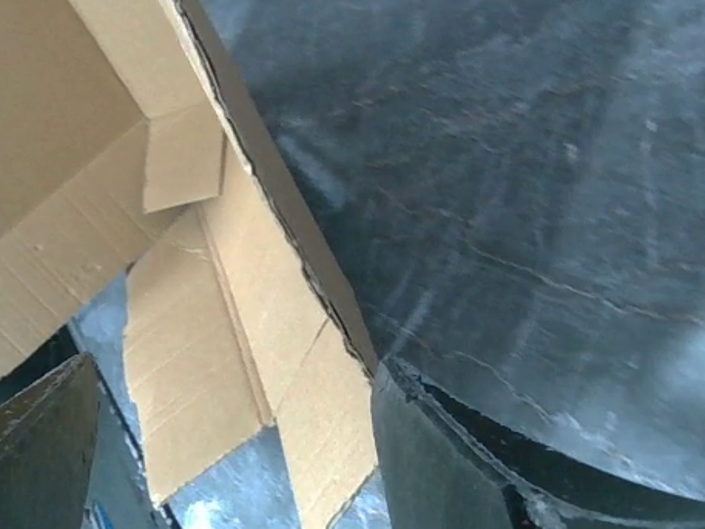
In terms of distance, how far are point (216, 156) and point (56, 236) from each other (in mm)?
95

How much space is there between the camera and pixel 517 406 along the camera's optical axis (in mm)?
188

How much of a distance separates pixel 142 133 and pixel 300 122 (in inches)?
3.48

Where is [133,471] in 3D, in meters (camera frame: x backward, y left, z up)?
(-0.391, 0.135, -0.128)

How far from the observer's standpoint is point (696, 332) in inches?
6.15

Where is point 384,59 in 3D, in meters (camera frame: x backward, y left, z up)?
(-0.257, -0.011, 0.076)

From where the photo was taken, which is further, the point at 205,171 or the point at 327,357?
the point at 205,171

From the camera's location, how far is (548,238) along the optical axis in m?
0.189

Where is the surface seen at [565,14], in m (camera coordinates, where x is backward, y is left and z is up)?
(-0.197, -0.057, 0.068)

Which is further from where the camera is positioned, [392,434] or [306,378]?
[306,378]

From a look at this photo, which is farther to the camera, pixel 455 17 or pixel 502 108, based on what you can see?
pixel 455 17

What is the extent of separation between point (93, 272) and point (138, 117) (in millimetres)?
83

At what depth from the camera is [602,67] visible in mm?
185

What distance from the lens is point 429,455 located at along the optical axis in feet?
0.342

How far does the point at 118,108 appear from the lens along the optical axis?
318mm

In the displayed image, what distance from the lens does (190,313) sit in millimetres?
289

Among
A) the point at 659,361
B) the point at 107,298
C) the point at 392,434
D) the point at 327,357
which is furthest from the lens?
the point at 107,298

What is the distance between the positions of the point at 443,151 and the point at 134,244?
0.186 metres

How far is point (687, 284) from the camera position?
160 millimetres

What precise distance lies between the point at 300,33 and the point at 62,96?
0.115m

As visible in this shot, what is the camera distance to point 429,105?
0.234m

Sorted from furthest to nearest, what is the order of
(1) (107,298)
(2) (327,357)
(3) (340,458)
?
(1) (107,298) → (2) (327,357) → (3) (340,458)

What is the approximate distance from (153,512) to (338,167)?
226 mm
